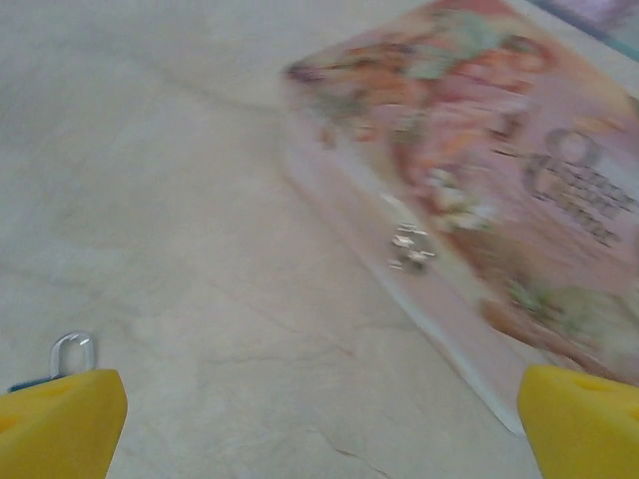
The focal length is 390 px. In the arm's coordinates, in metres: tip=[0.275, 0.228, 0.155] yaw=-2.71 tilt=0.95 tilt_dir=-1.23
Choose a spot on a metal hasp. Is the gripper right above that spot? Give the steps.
Metal hasp: at (411, 244)
Going straight down, the gripper lands at: (288, 423)
Error right in the image ≈ 0.054 m
Error up in the image ≈ 0.076 m
Image right, in the arm's axes = (cos(yaw), sin(yaw)) = (cos(-2.71), sin(-2.71)) = (-0.908, -0.418)
Image up, in the arm's axes = (-sin(yaw), cos(yaw)) = (0.418, -0.908)
Move = error right × image right + error up × image up = 0.054 × (-0.908, -0.418) + 0.076 × (0.418, -0.908) = (-0.017, -0.092) m
Goal = tip + move = (0.275, 0.228) + (-0.017, -0.092) = (0.258, 0.136) m
Length of the move = √((-0.017)² + (-0.092)²) = 0.094 m
Lined up (within 0.02 m)? 0.094 ≥ 0.02, so no
